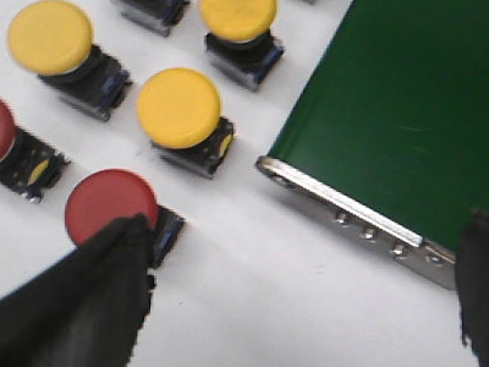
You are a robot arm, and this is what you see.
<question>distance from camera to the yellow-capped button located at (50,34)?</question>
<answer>approx. 27.7 centimeters</answer>
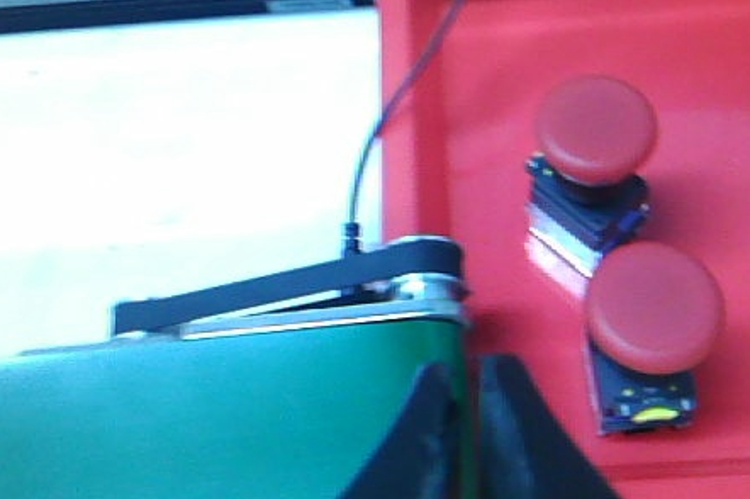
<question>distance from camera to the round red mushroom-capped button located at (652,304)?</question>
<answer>approx. 22.8 centimeters</answer>
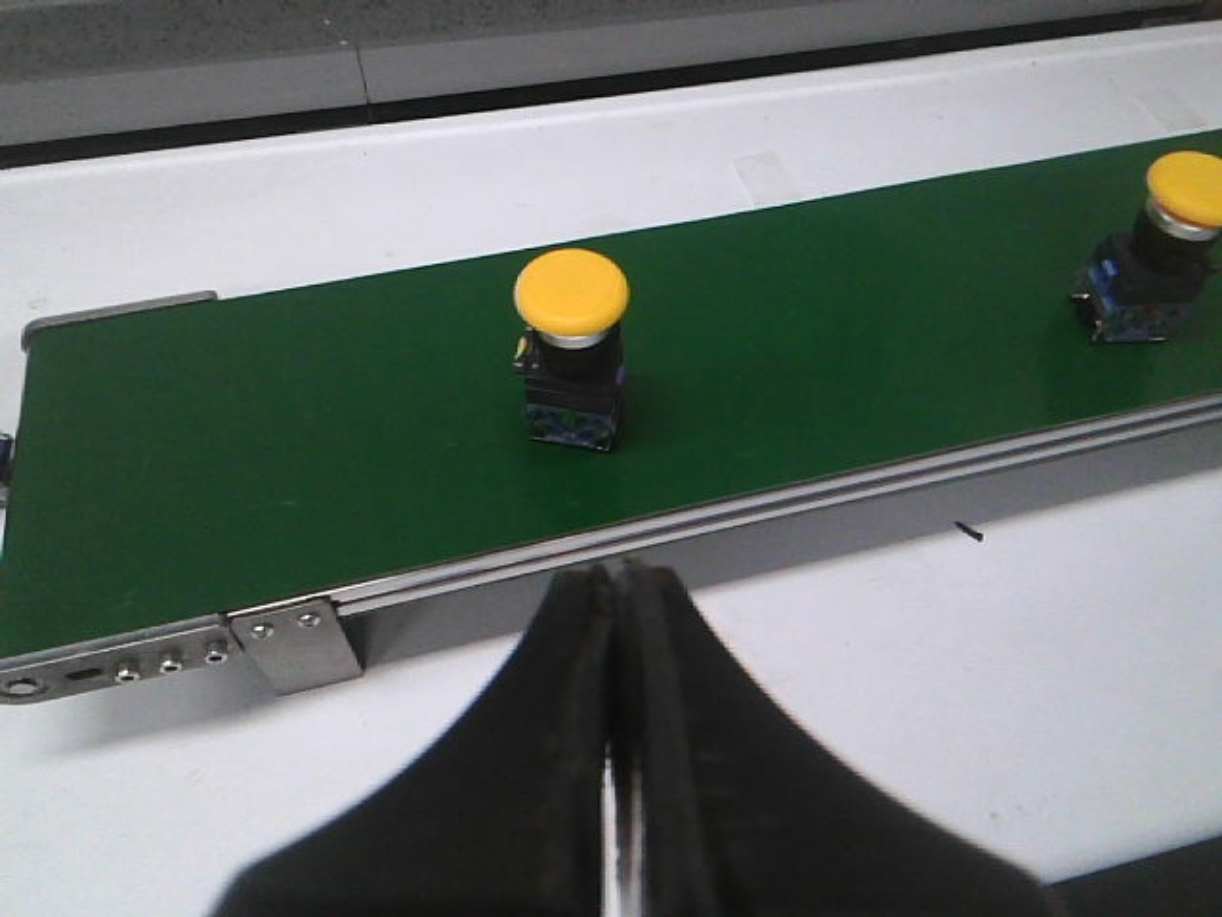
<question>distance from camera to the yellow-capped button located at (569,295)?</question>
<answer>approx. 30.6 centimeters</answer>
